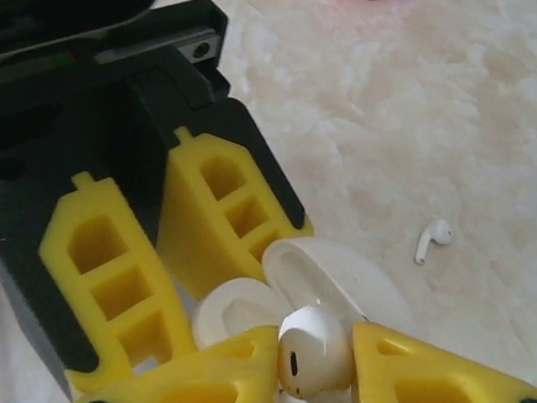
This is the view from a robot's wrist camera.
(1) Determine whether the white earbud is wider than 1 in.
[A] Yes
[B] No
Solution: B
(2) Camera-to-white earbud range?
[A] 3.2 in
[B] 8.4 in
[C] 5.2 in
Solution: A
